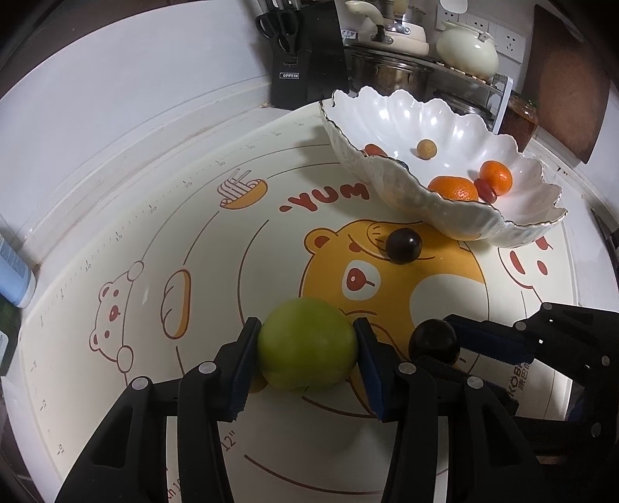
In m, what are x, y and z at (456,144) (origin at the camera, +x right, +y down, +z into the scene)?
(0.221, -0.175, 0.268)

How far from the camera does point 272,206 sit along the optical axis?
209mm

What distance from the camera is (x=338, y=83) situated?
38.2cm

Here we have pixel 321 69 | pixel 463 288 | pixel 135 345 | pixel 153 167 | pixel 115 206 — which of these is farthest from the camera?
pixel 321 69

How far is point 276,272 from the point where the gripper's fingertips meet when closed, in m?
0.051

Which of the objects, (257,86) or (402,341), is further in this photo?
(257,86)

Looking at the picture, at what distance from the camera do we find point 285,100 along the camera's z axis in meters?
0.364

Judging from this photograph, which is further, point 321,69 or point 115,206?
point 321,69

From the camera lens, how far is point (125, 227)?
0.201m

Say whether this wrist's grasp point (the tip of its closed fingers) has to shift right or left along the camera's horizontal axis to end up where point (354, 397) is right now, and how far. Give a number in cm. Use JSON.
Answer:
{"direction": "right", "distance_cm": 2.7}

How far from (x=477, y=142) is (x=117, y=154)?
523mm

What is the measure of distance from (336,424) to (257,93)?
1.653 feet

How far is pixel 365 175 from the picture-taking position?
0.166 m

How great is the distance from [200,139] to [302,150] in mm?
177

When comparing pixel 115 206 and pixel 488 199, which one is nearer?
pixel 488 199

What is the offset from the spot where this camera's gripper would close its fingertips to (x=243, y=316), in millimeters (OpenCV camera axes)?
(-41, 0, 18)

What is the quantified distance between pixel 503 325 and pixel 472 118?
32.8 cm

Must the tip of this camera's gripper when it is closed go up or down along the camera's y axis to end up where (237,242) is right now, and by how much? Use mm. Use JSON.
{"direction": "up", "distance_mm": 51}

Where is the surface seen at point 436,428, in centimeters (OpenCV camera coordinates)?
(3.7, 4.6, 4.7)

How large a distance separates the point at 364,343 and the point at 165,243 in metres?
0.184

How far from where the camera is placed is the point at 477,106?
16.52 inches

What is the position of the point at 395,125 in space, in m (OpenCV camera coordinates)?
(0.123, -0.190, 0.274)

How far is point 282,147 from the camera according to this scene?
278 mm

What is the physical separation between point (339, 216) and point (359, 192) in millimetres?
41

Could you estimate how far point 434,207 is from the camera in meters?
0.134

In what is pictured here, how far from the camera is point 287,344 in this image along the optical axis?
0.091m

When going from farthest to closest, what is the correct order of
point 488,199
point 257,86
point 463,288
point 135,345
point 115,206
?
1. point 257,86
2. point 115,206
3. point 488,199
4. point 463,288
5. point 135,345
